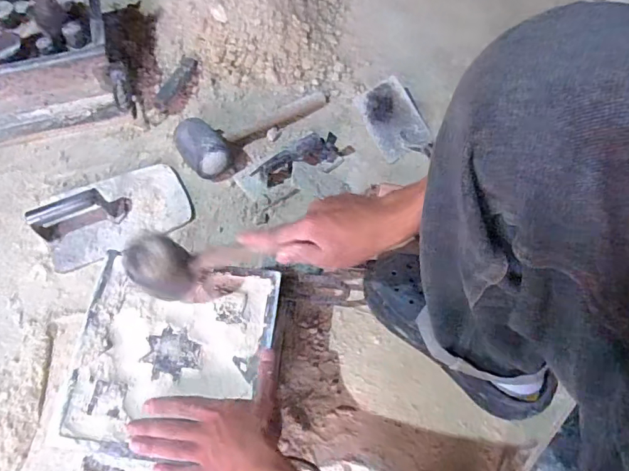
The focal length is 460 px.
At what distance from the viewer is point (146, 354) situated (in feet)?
1.722

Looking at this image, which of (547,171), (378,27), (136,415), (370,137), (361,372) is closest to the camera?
(547,171)

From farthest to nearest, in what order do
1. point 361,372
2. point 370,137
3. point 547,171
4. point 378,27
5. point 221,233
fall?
1. point 378,27
2. point 370,137
3. point 221,233
4. point 361,372
5. point 547,171

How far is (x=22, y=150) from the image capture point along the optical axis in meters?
0.803

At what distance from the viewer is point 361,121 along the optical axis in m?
0.868

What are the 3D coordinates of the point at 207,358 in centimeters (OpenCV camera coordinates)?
(-12.4, 14.2, 52.2)

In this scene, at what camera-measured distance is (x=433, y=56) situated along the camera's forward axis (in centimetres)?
98.1

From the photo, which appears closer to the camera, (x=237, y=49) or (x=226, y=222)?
(x=226, y=222)

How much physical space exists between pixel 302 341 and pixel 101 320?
26.7 cm

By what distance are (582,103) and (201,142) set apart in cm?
61.2

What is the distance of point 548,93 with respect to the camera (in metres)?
0.206

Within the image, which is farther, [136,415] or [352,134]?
[352,134]

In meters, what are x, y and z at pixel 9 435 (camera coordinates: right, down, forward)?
(-0.412, 0.271, 0.602)

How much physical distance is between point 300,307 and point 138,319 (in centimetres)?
22.9

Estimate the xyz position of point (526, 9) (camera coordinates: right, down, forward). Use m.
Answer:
(0.466, -0.498, 1.046)

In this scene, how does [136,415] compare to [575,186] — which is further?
[136,415]

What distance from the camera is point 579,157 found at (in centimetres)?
20.8

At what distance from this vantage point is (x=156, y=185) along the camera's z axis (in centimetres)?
76.8

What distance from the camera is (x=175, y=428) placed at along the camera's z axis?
1.575 ft

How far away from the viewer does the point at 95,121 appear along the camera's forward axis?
832mm

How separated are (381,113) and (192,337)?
529mm

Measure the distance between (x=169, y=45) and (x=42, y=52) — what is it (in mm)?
229

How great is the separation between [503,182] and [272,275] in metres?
0.370
